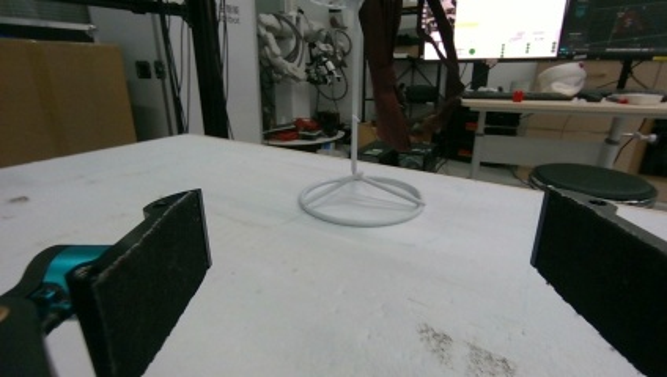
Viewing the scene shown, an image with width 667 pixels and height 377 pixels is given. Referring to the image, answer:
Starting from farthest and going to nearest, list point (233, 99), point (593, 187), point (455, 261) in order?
1. point (233, 99)
2. point (593, 187)
3. point (455, 261)

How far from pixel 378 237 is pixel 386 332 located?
0.113 meters

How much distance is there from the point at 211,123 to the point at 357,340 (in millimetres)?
1375

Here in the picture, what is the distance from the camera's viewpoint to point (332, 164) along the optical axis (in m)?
0.509

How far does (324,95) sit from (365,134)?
0.756 metres

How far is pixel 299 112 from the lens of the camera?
9.355 ft

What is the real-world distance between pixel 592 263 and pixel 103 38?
2367 millimetres

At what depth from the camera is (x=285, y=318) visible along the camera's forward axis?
205mm

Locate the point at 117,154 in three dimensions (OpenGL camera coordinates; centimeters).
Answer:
(-36.5, 5.7, -57.6)

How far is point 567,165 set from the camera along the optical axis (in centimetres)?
114.5

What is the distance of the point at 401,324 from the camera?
7.88 inches

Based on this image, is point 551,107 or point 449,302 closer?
point 449,302

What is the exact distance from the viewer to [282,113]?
9.303 ft

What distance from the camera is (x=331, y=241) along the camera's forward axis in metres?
0.293

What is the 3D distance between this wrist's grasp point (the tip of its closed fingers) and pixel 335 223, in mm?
214

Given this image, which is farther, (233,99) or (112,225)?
(233,99)

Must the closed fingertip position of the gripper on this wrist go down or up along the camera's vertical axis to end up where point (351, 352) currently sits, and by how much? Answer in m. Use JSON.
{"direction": "down", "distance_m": 0.081}

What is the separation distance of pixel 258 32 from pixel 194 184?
2277 mm

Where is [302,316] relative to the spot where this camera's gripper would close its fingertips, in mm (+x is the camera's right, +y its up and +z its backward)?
(-27, -71, -94)

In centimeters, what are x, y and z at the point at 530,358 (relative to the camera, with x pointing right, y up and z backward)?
(10.3, -8.9, -17.6)

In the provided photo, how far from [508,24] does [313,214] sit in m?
1.608

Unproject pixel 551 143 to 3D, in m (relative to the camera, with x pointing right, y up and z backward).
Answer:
(1.035, 0.210, -1.610)

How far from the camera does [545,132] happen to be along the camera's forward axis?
1.904 metres

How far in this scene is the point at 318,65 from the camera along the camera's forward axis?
271.7 cm

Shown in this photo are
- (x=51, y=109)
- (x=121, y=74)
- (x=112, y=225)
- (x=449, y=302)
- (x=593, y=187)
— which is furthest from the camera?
(x=121, y=74)

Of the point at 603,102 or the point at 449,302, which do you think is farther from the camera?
the point at 603,102

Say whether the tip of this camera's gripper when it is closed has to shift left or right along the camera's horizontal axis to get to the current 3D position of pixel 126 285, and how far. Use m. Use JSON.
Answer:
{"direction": "left", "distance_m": 0.045}
